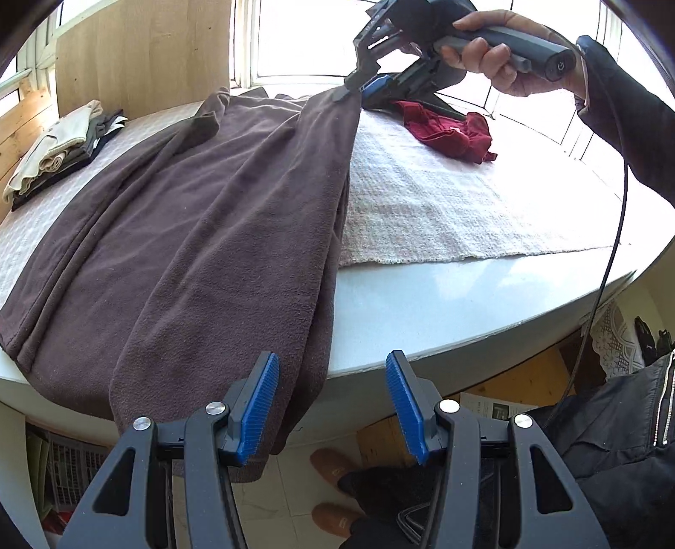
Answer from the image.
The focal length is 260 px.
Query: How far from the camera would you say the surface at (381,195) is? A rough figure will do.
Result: about 24 cm
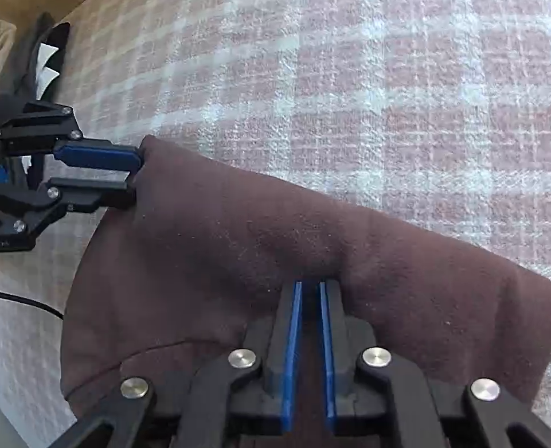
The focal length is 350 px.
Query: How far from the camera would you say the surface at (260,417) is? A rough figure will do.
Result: about 7 cm
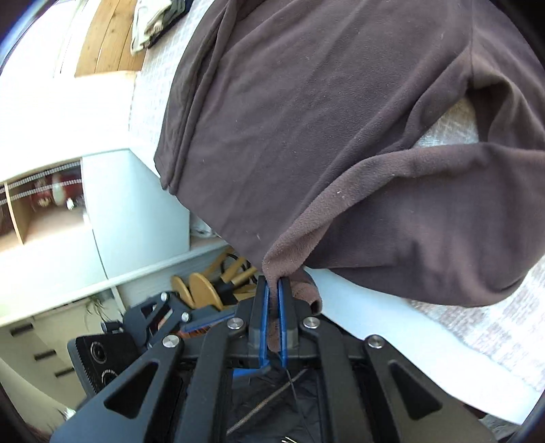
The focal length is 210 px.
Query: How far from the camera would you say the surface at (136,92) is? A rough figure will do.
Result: about 42 cm
